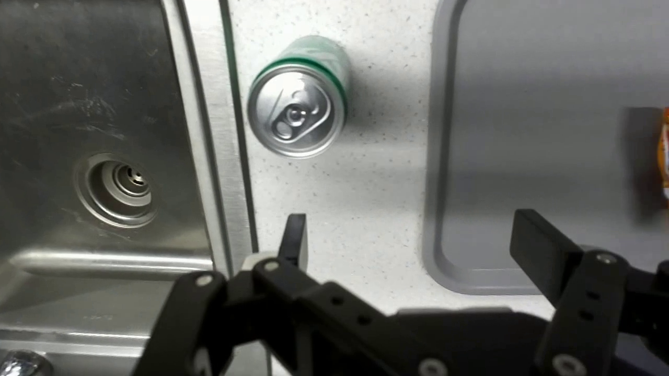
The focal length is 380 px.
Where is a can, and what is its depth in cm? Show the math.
Location: (298, 100)
Edge pixels: (250, 89), (347, 103)
Span in pixels = sqrt((347 - 250)^2 + (103 - 89)^2) = 98 px
Physical span ≈ 5.2 cm
Depth = focal length * physical span / span in pixels = 380 * 5.2 / 98 = 20.2 cm
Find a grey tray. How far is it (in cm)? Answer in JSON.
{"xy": [549, 90], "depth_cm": 29.3}
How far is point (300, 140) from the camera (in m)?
0.215
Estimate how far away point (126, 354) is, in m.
0.484
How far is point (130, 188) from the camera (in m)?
0.556
